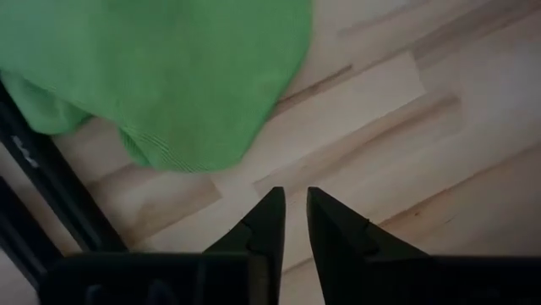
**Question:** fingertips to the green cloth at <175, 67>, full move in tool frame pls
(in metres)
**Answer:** It's 0.083 metres to the left, 0.047 metres up and 0.116 metres forward.

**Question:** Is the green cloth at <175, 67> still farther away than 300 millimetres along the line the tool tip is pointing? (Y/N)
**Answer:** N

